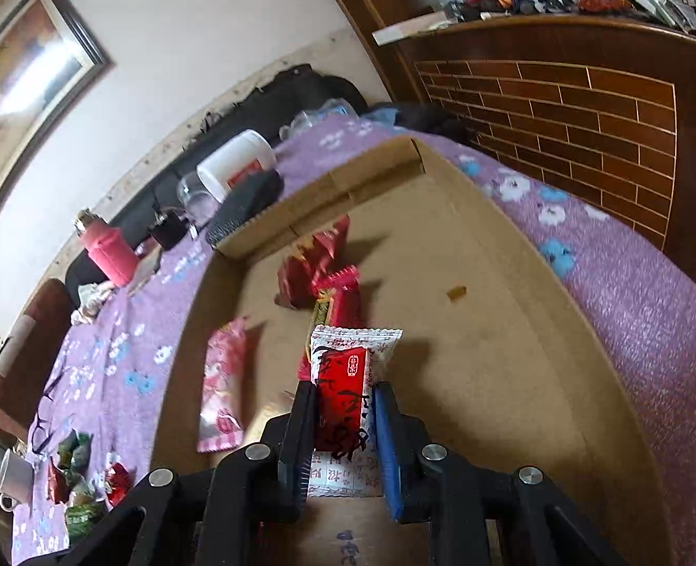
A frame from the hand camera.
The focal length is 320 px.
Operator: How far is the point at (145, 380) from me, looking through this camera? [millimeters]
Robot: 259
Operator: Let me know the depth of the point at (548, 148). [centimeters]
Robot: 68.1
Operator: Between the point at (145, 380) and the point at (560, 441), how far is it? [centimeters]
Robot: 32.9
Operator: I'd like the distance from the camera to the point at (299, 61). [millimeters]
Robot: 1392
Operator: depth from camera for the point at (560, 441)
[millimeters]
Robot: 90
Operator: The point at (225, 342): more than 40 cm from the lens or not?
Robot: No.
